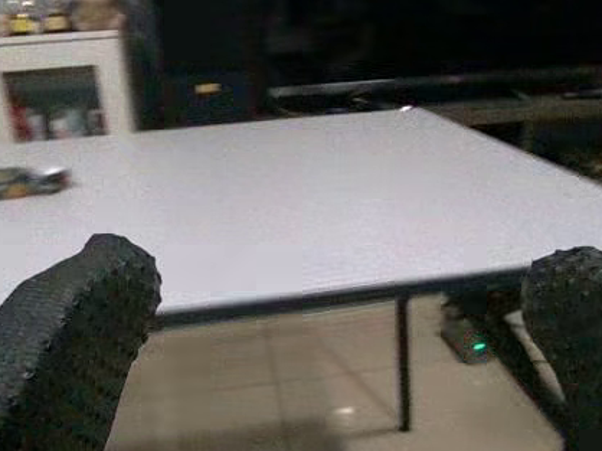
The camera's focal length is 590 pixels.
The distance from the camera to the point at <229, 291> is 18in.
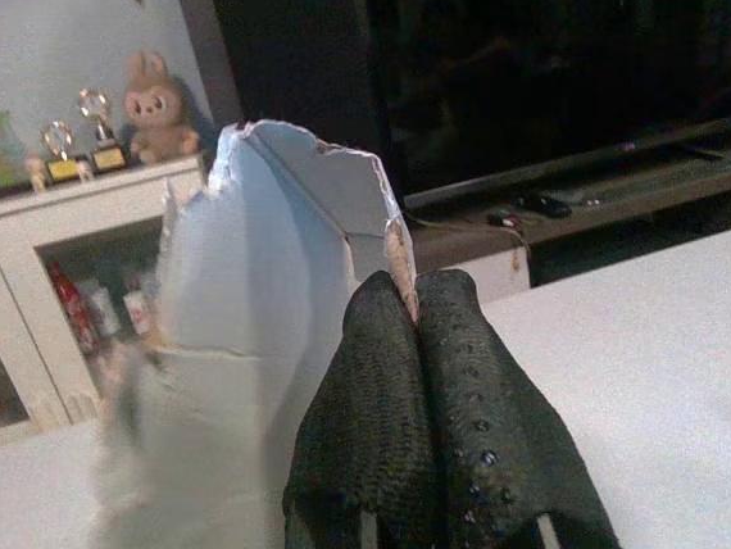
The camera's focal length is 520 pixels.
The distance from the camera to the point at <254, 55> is 34in.
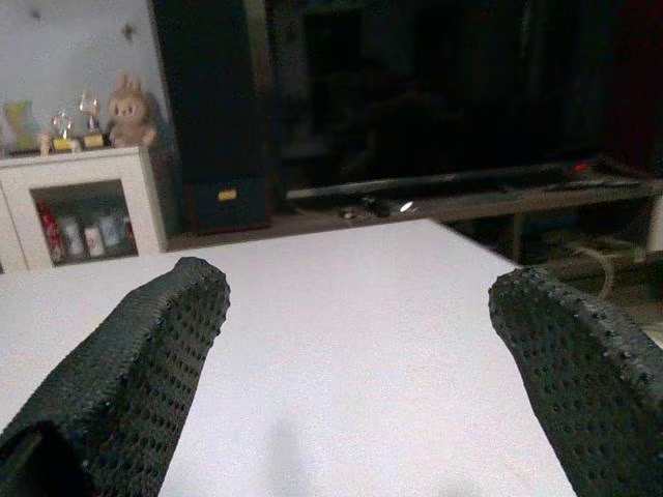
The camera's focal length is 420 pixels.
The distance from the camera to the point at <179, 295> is 3in.
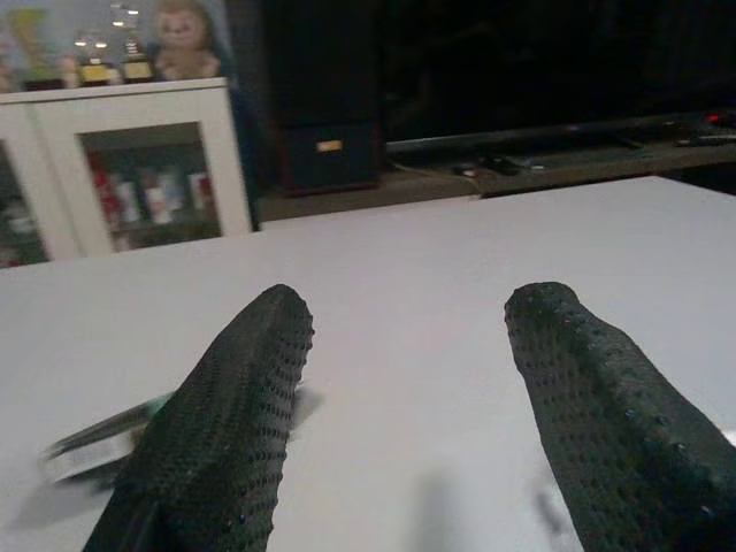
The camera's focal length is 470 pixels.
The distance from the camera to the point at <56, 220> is 37in.
